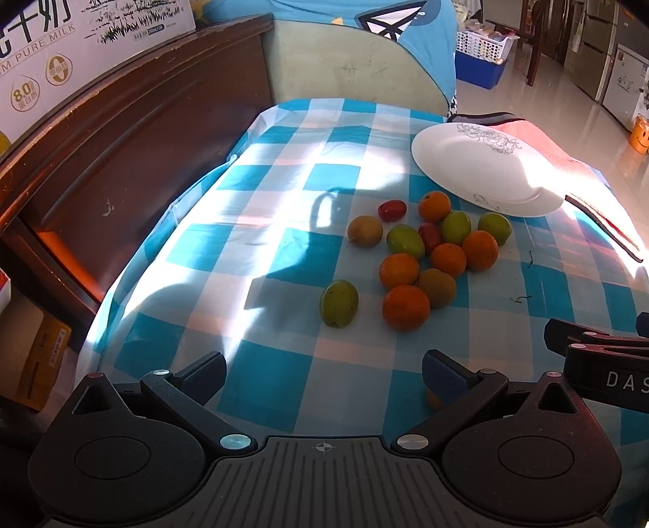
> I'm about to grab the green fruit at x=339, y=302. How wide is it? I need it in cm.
2.7 cm
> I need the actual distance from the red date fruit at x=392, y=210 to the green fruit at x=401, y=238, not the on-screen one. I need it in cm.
4.6 cm
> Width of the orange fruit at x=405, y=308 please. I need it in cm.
3.4 cm
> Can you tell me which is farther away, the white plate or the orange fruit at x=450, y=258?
The white plate
